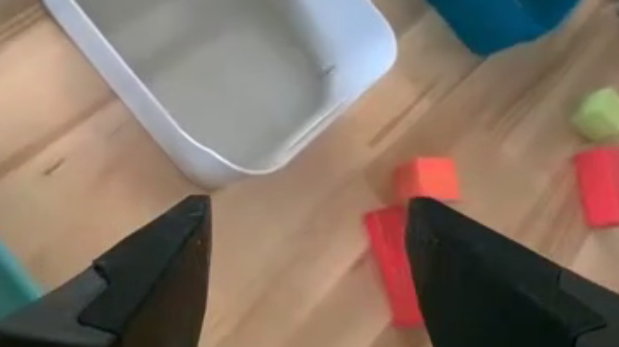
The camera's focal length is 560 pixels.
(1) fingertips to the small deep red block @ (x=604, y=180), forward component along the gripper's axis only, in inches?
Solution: around 11.9 in
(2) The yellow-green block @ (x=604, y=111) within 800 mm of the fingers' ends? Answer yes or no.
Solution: yes
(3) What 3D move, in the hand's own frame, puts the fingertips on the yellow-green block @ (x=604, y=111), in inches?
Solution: right by 10.5 in; down by 3.4 in; forward by 13.3 in
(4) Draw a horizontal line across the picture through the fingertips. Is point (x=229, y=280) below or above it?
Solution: below
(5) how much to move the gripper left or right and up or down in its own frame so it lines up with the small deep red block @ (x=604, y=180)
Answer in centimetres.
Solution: right by 25.5 cm; down by 13.3 cm
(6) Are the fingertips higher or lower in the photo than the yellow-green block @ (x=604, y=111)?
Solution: lower
